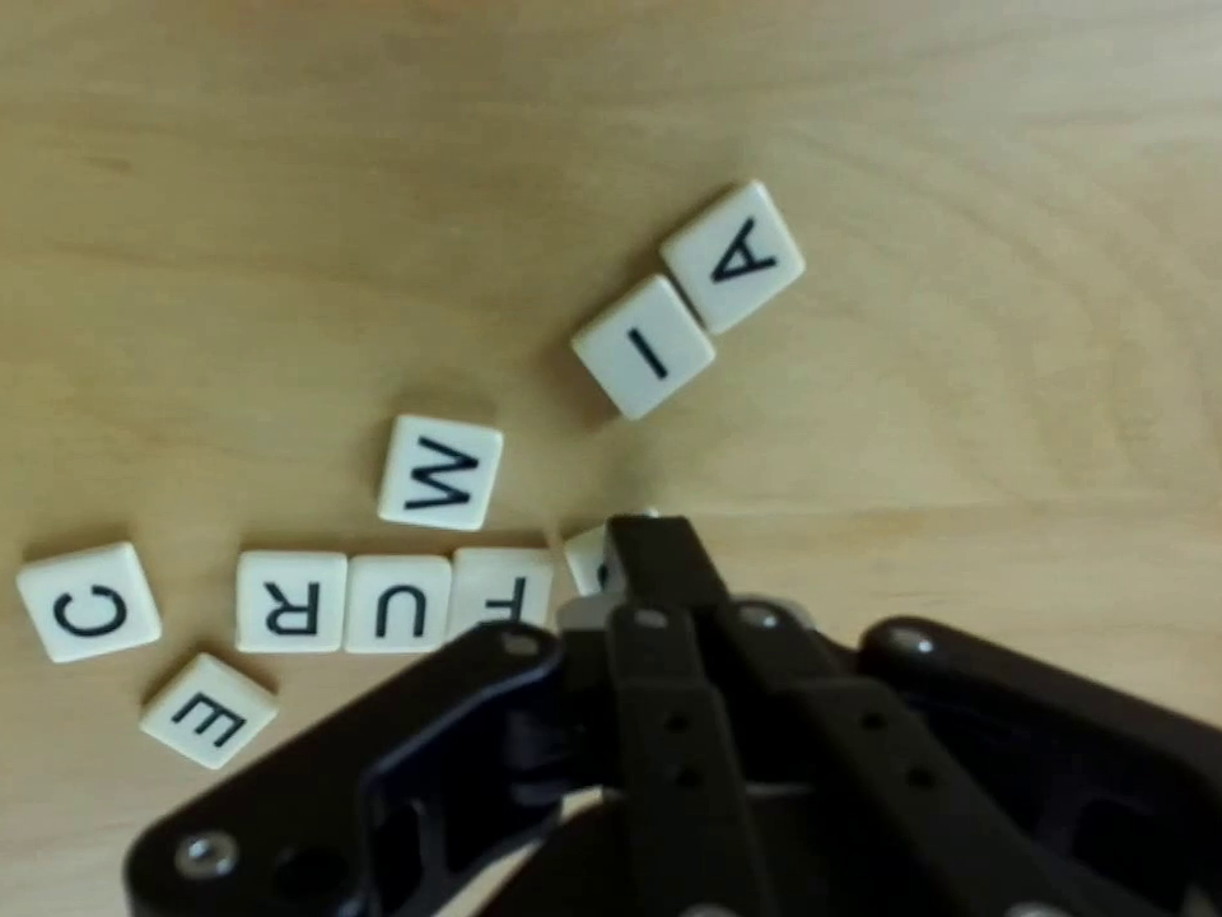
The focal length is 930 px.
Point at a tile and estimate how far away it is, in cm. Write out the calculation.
Location: (88, 600)
Endpoints: (30, 618), (148, 588)
Size in the image = sqrt((148 - 30)^2 + (618 - 588)^2) = 122 px
Real size ≈ 2.0 cm
Depth = focal length * real size / size in the image = 930 * 2.0 / 122 = 15.2 cm
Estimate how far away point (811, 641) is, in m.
0.123
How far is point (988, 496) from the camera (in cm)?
18.8
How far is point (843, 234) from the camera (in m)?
0.158
